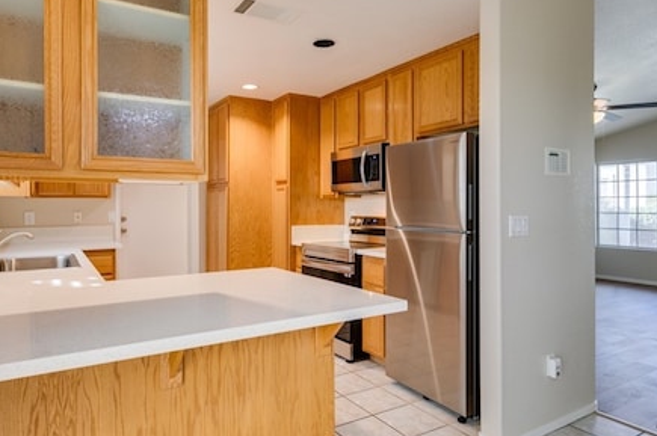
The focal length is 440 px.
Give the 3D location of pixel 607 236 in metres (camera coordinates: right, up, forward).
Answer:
(4.73, -0.29, 7.89)

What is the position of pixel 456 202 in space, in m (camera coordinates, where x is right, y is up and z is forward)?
(0.73, 0.09, 2.60)

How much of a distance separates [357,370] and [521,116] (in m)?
2.16

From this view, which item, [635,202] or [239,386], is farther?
[635,202]

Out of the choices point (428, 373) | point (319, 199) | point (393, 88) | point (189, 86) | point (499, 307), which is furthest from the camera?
point (319, 199)

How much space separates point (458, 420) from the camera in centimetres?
270

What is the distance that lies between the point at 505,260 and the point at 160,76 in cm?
185

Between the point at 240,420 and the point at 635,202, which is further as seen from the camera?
the point at 635,202

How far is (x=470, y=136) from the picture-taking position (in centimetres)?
256

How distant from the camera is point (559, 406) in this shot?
2.63m

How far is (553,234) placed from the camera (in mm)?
2585

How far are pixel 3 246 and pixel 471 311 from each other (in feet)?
12.2

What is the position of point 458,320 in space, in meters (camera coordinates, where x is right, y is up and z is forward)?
(0.74, -0.59, 2.64)

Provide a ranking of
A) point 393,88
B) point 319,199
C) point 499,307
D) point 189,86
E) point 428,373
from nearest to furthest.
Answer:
point 189,86, point 499,307, point 428,373, point 393,88, point 319,199

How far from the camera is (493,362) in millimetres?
2385

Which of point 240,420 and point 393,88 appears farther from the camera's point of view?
point 393,88

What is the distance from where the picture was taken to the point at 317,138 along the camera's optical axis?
4.40 m

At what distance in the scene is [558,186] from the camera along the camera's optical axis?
260 cm

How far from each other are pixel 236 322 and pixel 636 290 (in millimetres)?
7350

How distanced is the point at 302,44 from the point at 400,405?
2.47 meters

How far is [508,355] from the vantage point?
2.38 metres

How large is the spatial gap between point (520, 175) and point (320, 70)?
1.87 meters

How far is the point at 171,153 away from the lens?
5.10 feet
